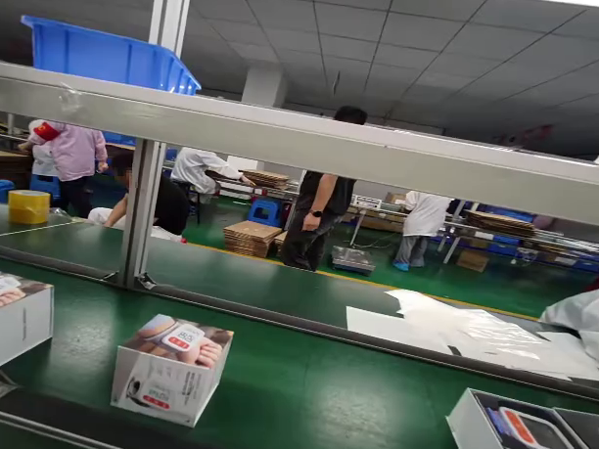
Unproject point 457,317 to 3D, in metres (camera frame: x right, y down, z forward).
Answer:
(0.446, 0.351, 0.889)

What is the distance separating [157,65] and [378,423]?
2.268ft

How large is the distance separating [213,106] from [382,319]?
0.76 m

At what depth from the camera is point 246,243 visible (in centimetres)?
312.2

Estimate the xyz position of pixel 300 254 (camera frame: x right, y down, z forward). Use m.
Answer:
(0.002, 0.236, 1.855)

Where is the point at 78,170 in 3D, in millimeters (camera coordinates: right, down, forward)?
(-2084, -670, 2833)

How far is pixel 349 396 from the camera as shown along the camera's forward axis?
1.676 feet

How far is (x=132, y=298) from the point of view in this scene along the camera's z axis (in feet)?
2.35

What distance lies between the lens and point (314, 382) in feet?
1.73

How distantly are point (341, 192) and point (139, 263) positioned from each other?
1.26 m

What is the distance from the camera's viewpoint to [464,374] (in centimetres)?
64.2

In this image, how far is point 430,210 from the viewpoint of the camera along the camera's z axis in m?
3.42

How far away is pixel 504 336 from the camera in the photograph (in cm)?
85.0

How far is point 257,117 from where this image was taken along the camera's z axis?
0.845 feet

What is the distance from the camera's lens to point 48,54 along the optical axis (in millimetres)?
293

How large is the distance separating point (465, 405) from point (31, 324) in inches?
27.19
